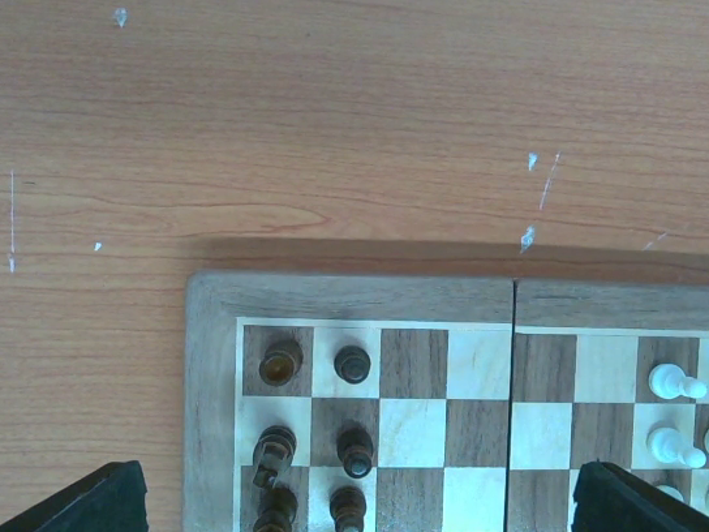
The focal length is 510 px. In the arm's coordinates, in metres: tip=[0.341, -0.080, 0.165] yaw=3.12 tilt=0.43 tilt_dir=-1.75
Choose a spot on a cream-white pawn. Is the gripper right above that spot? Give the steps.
Cream-white pawn: at (670, 382)
Spot straight below the gripper: (339, 386)
Error right in the image: about 0.147 m
Error up in the image: about 0.001 m
Image right, in the arm's axes = (cos(yaw), sin(yaw)) = (cos(3.12), sin(3.12)) = (-1.000, 0.022)
Image up, in the arm's axes = (-sin(yaw), cos(yaw)) = (-0.022, -1.000)
Move = error right * image right + error up * image up = 0.147 * (-1.000, 0.022) + 0.001 * (-0.022, -1.000) = (-0.147, 0.002) m
New position = tip + move = (0.341, -0.080) + (-0.147, 0.002) = (0.194, -0.078) m
Length of the move = sqrt((-0.147)^2 + 0.002^2) = 0.147 m
Lined up (within 0.02 m)? 0.147 >= 0.02, so no
